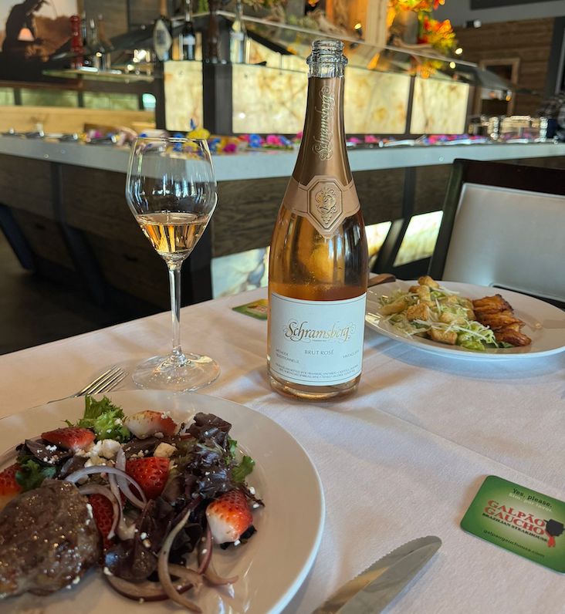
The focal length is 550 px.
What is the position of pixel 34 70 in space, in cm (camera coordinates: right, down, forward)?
(-258, -246, 572)

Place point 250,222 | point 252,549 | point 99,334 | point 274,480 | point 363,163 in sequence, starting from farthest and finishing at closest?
point 363,163 > point 250,222 > point 99,334 > point 274,480 > point 252,549

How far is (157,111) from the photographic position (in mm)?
3654

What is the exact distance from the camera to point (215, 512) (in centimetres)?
38

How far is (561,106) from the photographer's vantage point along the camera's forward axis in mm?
4707

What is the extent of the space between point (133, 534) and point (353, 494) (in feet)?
0.66

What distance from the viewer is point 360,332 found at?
2.06 feet

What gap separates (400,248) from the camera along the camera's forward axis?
3.48m

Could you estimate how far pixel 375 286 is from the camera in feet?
3.23

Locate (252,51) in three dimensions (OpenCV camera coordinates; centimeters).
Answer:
(-19, -166, 357)

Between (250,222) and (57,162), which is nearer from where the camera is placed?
(250,222)

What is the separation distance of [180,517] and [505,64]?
34.7ft

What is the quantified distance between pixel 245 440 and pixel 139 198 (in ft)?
1.11

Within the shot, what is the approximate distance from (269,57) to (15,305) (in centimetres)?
227

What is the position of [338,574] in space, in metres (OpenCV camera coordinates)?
(0.04, 0.19, 0.40)

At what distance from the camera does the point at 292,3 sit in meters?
4.49

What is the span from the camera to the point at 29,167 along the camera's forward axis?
10.2ft

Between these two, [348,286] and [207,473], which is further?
[348,286]

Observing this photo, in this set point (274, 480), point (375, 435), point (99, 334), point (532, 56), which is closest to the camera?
point (274, 480)

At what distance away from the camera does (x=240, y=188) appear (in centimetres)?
221

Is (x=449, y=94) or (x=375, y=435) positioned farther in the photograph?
(x=449, y=94)

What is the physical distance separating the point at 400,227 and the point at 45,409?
118 inches

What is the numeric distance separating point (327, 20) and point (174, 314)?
15.4 ft
